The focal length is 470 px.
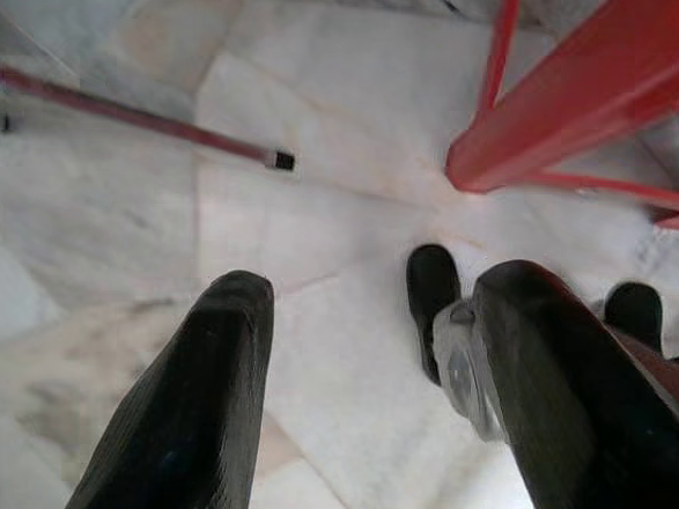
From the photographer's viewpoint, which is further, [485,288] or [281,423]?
[281,423]

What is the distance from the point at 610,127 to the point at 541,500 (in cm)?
32.3

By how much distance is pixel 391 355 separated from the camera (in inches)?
25.98

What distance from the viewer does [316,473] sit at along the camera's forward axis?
674 mm

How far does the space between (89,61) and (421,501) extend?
0.782 metres

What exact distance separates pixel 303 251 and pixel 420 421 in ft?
0.955

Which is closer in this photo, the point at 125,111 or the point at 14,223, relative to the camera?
the point at 125,111

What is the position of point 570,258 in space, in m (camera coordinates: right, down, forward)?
(0.318, 0.006, 0.642)

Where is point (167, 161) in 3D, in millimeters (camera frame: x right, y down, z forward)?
(-243, -131, 663)

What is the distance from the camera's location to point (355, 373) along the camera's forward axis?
66.4 cm

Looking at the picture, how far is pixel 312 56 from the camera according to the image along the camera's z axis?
64.6 centimetres

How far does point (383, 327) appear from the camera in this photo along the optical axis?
0.659 m

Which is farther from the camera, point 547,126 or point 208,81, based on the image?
point 208,81

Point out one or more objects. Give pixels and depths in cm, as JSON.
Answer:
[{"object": "stool leg", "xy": [582, 97], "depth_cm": 32.6}]

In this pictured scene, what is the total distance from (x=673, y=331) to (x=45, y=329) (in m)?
0.895

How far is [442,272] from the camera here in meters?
0.623

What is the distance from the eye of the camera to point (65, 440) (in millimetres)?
696

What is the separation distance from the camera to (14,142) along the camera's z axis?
677 millimetres
